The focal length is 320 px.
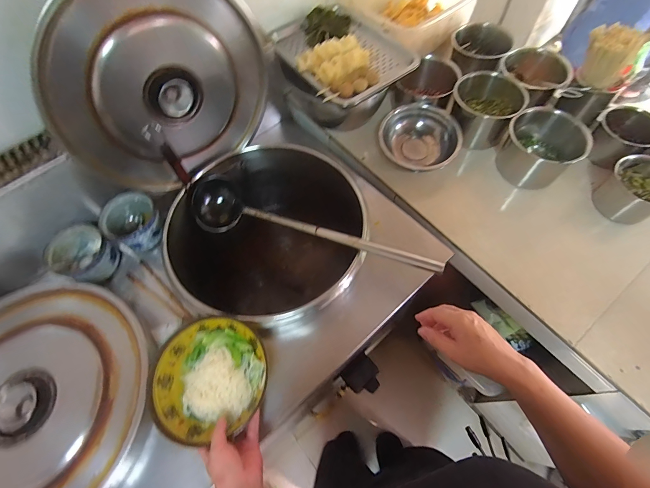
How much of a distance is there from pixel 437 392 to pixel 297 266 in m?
0.846

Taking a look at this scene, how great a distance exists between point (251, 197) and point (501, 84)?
77.7 centimetres

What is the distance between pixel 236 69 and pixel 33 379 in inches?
30.09

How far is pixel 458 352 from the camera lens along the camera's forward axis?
1.461 feet

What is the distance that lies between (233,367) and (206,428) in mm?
106

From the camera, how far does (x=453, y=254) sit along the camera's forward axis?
2.524 ft

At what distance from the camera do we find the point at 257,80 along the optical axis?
791 millimetres

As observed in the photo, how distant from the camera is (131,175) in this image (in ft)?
2.466

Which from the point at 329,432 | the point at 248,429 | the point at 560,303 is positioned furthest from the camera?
the point at 329,432

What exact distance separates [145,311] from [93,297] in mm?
110

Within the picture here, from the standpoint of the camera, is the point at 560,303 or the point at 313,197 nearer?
the point at 560,303

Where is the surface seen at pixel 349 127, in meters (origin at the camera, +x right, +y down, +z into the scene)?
(0.070, -0.336, 0.929)

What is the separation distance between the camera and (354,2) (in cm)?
95.0

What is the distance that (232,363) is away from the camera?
0.601m

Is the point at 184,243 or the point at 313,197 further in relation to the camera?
the point at 313,197

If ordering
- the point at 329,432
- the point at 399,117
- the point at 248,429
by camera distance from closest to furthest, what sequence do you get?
the point at 248,429 < the point at 399,117 < the point at 329,432

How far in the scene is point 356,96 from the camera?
0.745 m

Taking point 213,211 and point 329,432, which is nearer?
point 213,211

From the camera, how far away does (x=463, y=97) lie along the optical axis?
87.2 cm

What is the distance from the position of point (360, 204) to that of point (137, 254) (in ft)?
1.841

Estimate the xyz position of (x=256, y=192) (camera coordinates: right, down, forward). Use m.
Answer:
(-0.220, -0.164, 1.035)

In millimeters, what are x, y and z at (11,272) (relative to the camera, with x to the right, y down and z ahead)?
(-818, 73, 852)

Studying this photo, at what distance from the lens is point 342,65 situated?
0.749 m
